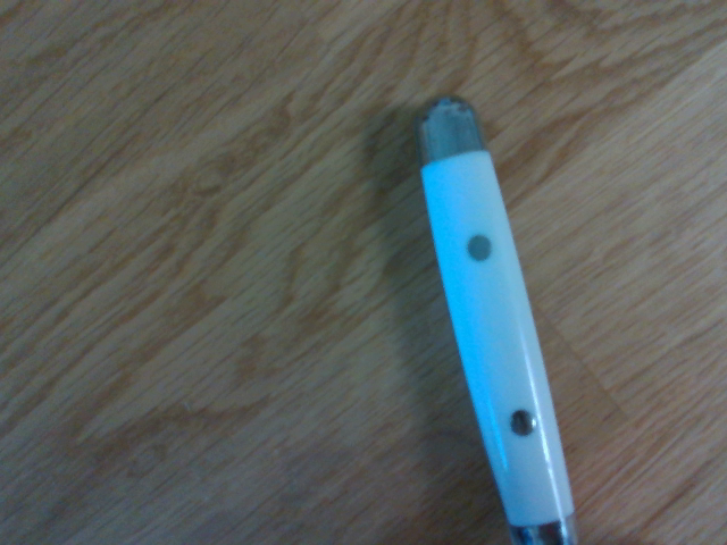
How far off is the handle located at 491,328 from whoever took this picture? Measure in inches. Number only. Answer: 5.3
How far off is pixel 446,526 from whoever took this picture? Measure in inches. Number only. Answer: 5.7
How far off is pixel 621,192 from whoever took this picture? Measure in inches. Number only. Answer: 6.0
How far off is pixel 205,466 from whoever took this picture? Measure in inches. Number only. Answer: 5.7
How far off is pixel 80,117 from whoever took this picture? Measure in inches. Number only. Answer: 5.9
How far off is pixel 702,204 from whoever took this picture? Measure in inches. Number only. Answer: 6.0
